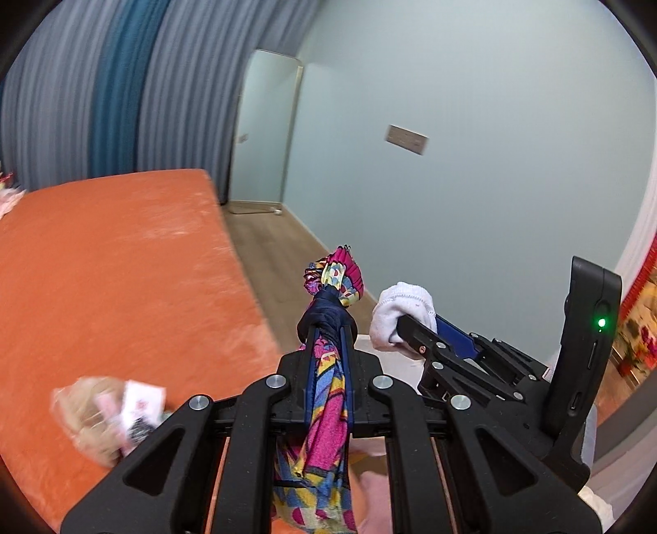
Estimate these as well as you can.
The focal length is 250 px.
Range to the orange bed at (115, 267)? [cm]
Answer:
50.5
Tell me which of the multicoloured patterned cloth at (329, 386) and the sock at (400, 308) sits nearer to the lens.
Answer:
multicoloured patterned cloth
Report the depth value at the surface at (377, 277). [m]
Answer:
1.341
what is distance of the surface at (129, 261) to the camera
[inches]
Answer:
21.3
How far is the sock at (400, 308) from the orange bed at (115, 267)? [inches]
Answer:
27.9
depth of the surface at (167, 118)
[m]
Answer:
1.312
